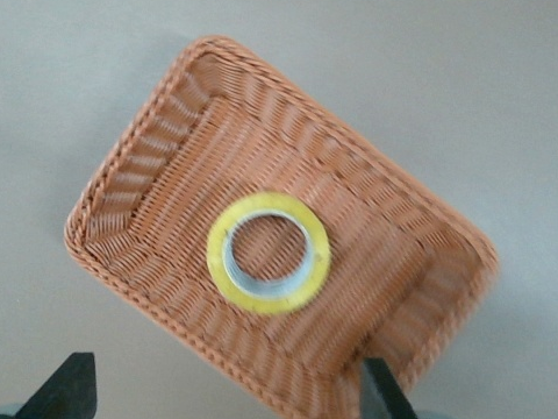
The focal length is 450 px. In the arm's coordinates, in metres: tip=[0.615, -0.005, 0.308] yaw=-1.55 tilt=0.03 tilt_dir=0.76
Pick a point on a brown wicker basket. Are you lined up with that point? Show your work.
Brown wicker basket: at (223, 130)
Going straight down, the gripper lands at: (254, 253)
Gap right in the picture ≈ -0.028 m
Gap up in the picture ≈ 0.125 m
Picture right, in the arm's axes = (cos(yaw), sin(yaw)) = (cos(-1.55), sin(-1.55)) = (0.021, -1.000)
Picture up, in the arm's axes = (-sin(yaw), cos(yaw)) = (1.000, 0.021)
Move = gap right · picture right + gap up · picture up = -0.028 · (0.021, -1.000) + 0.125 · (1.000, 0.021) = (0.124, 0.031) m
Target = tip + move = (0.615, -0.005) + (0.124, 0.031) = (0.739, 0.026) m
Distance to move = √(0.124² + 0.031²) = 0.128 m
Lined up (within 0.02 m)? 0.128 ≥ 0.02, so no
